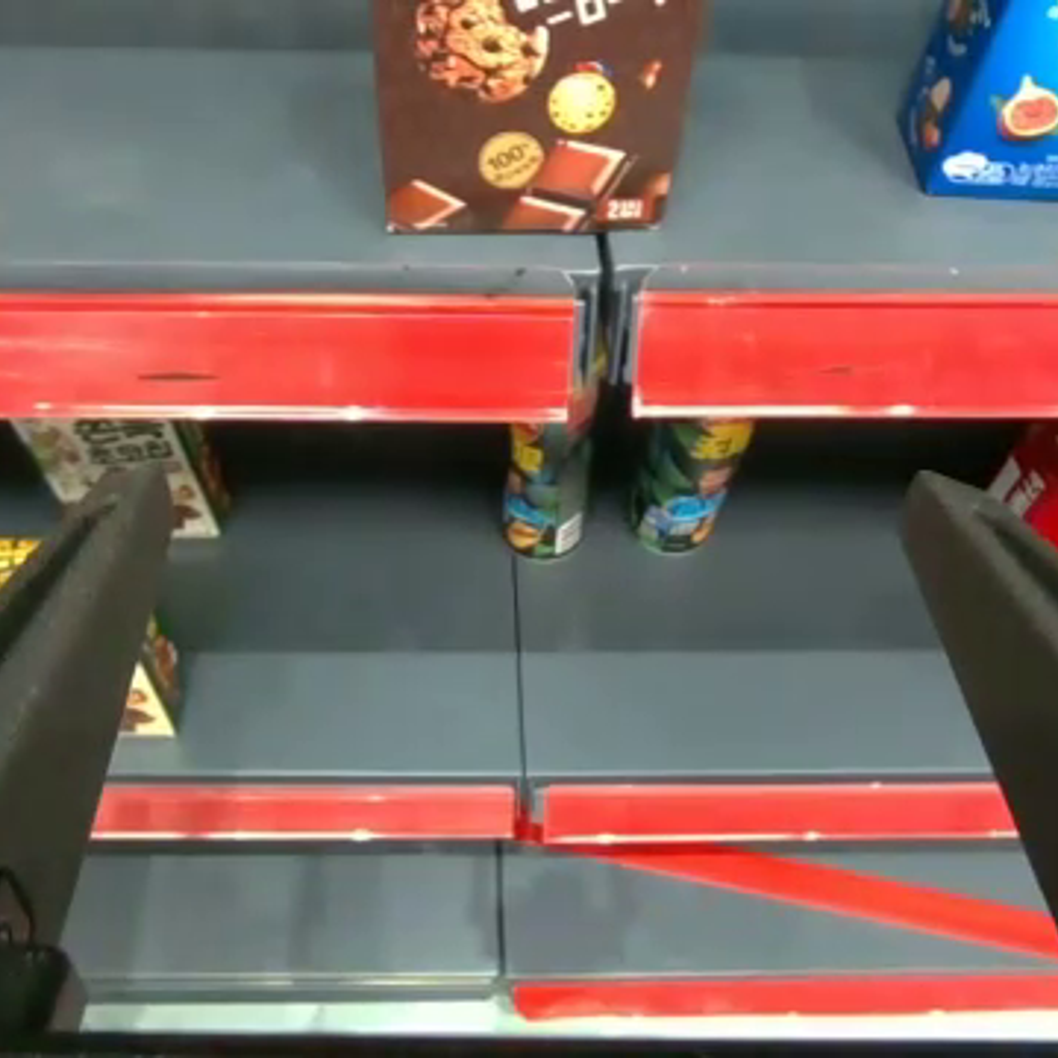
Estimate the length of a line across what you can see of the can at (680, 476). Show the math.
Physical size ≈ 5.9 cm
Opposite edges: (642, 460), (723, 494)
Apparent size = √((723 - 642)² + (494 - 460)²) = 88 px
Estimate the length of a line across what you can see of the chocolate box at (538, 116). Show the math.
Physical size ≈ 9.0 cm
Opposite edges: (380, 116), (683, 116)
Apparent size = 683 - 380 = 303 px
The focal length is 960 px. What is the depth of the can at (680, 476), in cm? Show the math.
Distance = focal length × physical size / apparent size = 960 × 5.9 / 88 = 64.4 cm
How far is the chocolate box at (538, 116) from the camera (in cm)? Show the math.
Distance = focal length × physical size / apparent size = 960 × 9.0 / 303 = 28.5 cm
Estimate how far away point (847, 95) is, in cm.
35.9
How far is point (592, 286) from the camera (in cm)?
30.5
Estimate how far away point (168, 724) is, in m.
0.604
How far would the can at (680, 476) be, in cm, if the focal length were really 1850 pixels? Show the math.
Distance = focal length × physical size / apparent size = 1850 × 5.9 / 88 = 124.0 cm
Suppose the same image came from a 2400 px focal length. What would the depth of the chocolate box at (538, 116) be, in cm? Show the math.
Distance = focal length × physical size / apparent size = 2400 × 9.0 / 303 = 71.3 cm
